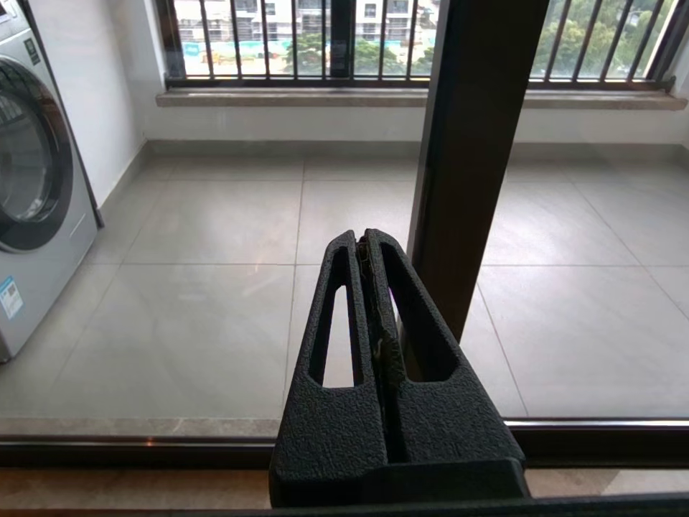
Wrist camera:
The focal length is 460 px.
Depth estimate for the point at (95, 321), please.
around 1334 mm
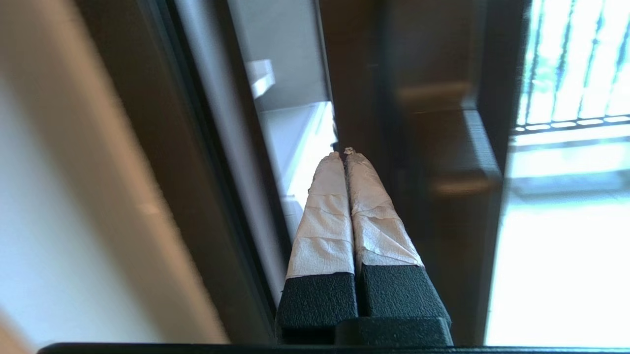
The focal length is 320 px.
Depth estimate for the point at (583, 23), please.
around 1482 mm
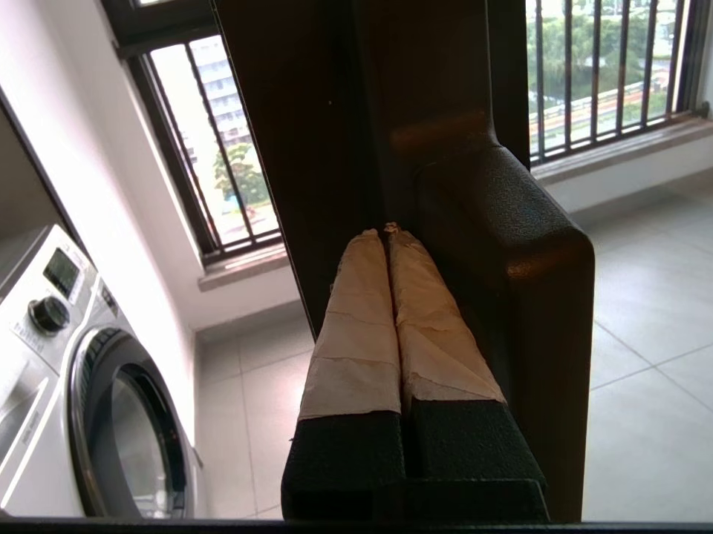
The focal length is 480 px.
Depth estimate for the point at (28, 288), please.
around 745 mm
